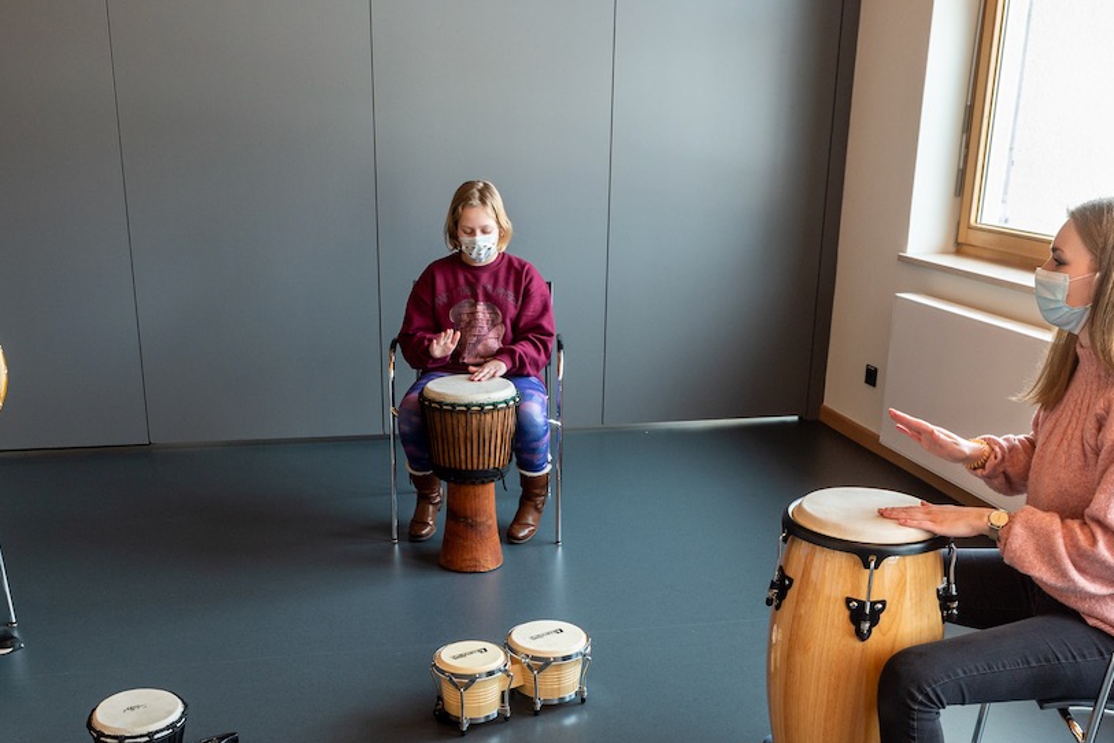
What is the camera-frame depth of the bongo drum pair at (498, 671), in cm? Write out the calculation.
Opposite edges: (435, 689), (591, 649)
Physical size parallel to the image plane ≈ 36.5 cm
Apparent size = √((591 - 435)² + (689 - 649)²) = 161 px
Focal length ≈ 1170 px
Depth = focal length · physical size / apparent size = 1170 · 36.5 / 161 = 265.2 cm
